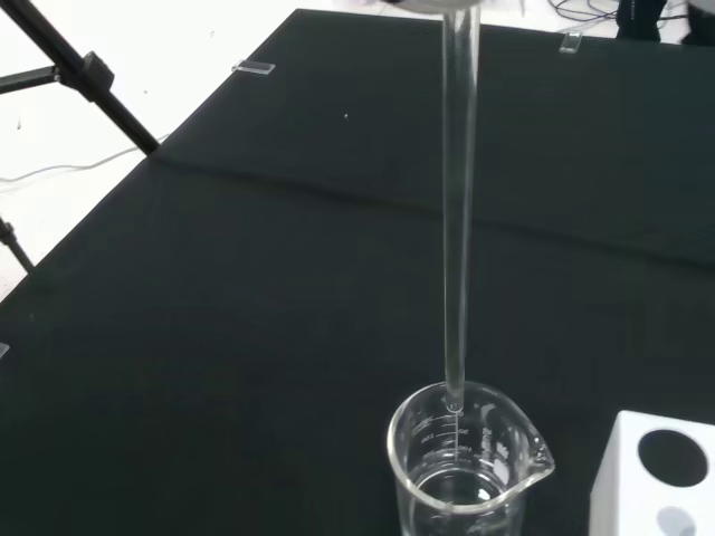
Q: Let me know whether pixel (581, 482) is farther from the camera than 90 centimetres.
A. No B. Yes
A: A
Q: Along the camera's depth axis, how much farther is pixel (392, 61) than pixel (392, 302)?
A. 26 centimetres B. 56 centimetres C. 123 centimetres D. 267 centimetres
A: A
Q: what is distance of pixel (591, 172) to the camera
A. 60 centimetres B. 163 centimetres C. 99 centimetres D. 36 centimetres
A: A
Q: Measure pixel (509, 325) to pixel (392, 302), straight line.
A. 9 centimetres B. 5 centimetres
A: A
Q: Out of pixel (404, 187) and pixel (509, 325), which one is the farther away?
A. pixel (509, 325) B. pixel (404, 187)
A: B
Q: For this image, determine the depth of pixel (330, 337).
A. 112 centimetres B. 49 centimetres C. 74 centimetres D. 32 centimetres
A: B
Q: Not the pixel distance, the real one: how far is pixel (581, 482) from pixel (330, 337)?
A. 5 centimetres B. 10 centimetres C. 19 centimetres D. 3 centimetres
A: C
